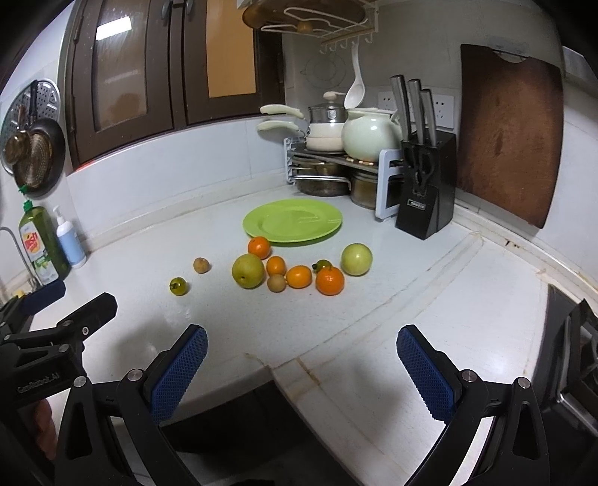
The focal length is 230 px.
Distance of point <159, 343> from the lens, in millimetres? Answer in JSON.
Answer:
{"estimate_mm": 255}
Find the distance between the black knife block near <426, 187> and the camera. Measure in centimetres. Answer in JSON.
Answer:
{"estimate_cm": 39.6}
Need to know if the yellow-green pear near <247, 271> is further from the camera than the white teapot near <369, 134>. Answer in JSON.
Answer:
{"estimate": false}
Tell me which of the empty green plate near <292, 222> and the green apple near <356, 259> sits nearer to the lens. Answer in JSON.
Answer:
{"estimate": "green apple"}
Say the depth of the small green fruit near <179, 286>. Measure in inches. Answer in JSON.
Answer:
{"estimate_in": 12.8}
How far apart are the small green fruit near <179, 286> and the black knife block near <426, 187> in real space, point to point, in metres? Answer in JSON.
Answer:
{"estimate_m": 0.482}
